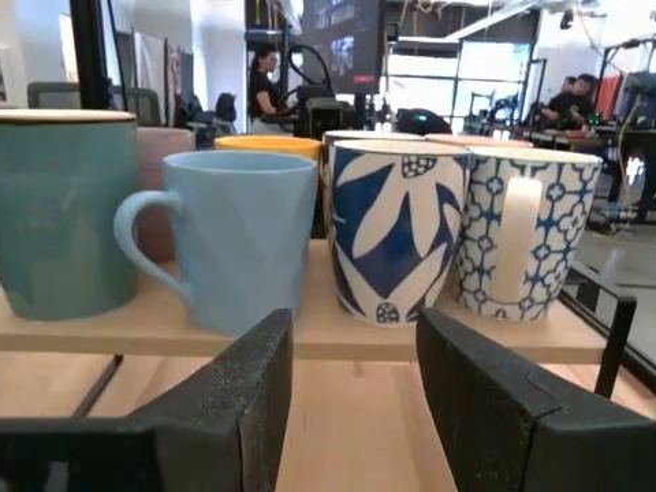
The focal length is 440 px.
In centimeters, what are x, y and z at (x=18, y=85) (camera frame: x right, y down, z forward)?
(-308.0, -159.7, 433.1)

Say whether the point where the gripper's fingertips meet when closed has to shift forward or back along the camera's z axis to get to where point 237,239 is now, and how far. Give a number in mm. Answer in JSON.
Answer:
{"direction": "forward", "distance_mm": 129}

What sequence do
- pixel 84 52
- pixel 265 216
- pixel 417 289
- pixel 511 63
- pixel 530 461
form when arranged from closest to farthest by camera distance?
1. pixel 530 461
2. pixel 265 216
3. pixel 417 289
4. pixel 84 52
5. pixel 511 63

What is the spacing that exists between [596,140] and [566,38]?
4.949 ft

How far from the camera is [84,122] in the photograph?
0.24m

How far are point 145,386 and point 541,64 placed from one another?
5274mm

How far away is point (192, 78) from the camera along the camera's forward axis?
17.661ft

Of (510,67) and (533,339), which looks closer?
(533,339)

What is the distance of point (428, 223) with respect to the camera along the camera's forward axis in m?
0.25

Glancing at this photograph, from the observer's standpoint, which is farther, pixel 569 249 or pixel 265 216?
pixel 569 249

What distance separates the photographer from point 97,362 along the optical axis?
0.46 m

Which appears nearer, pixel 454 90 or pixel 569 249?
pixel 569 249

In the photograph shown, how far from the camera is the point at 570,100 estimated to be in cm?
421.1

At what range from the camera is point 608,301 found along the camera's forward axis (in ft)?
0.92

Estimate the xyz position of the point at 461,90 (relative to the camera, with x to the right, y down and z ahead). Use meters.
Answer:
(1.465, -1.707, 4.933)

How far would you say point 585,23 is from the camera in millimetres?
4586

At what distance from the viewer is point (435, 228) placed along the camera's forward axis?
256 millimetres

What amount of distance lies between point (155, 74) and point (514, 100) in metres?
4.07

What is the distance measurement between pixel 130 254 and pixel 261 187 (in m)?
0.07

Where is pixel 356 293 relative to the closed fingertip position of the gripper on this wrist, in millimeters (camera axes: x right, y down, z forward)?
(9, 10, 168)

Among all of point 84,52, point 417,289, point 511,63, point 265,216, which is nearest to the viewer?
point 265,216

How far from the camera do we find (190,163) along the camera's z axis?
11.45 inches

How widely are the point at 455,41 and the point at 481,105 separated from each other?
28.86 inches

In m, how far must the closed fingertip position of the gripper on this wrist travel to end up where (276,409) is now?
0.03

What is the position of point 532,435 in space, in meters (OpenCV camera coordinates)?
(0.028, 0.026, 0.061)

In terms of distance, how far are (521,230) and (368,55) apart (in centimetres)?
95.8

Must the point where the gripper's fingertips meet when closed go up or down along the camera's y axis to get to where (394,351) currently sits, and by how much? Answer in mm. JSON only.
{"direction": "down", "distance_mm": 44}
